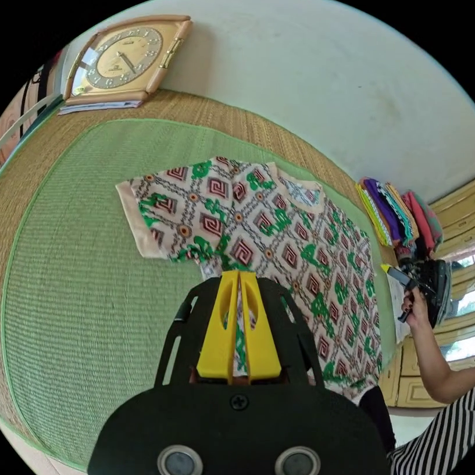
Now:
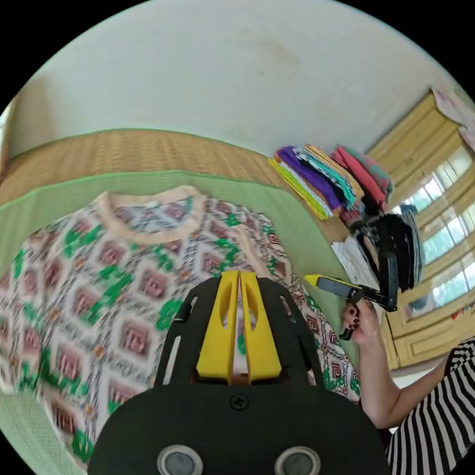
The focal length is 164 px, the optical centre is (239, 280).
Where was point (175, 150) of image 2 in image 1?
[302, 152]
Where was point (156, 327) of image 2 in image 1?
[301, 255]
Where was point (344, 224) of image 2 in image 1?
[396, 257]
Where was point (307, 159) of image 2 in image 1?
[385, 194]
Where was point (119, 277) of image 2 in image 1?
[284, 218]
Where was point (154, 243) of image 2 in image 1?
[301, 209]
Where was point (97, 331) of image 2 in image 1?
[271, 241]
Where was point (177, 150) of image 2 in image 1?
[303, 153]
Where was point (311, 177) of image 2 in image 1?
[384, 209]
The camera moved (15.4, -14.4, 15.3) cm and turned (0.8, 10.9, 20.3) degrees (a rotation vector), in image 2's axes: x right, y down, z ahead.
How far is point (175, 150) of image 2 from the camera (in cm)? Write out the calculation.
Match in image 1: (302, 152)
Lens distortion: too large to triangulate
Estimated depth ≈ 37.5 cm
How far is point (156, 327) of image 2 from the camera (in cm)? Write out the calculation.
Match in image 1: (301, 255)
Lens distortion: too large to triangulate
Estimated depth ≈ 19.8 cm
